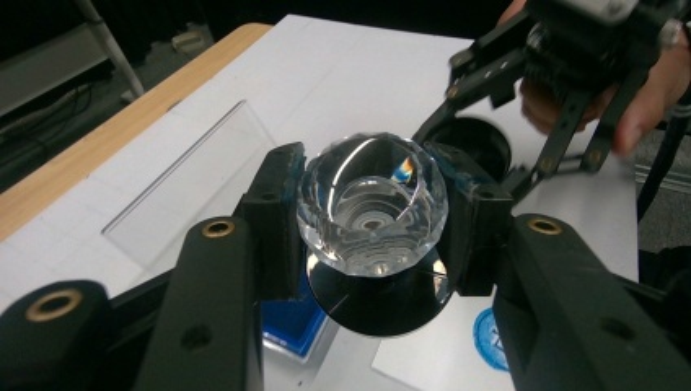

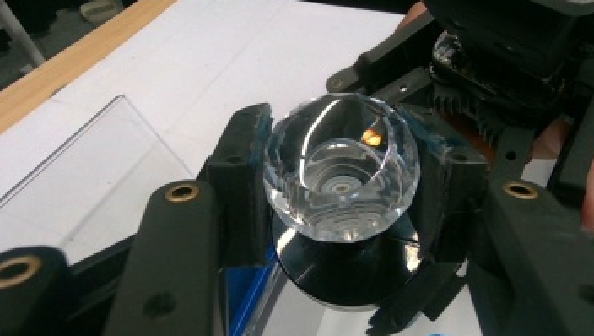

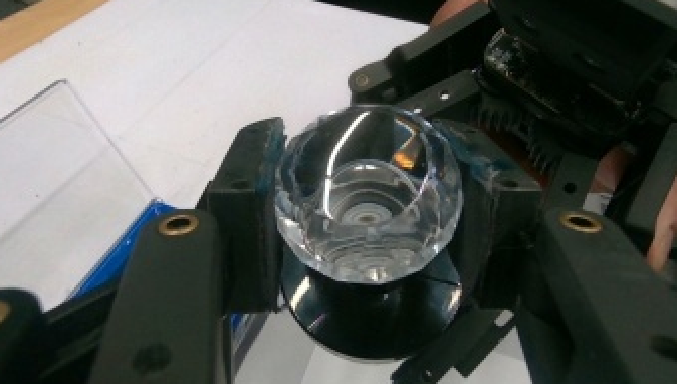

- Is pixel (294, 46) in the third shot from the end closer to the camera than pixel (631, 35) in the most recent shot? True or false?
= False.
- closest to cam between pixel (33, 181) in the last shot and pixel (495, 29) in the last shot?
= pixel (495, 29) in the last shot
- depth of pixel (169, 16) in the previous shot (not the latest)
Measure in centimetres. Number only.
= 49.5
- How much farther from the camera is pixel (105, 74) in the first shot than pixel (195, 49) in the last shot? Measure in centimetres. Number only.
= 132.9
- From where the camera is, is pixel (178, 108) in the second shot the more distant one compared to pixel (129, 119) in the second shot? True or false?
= True.
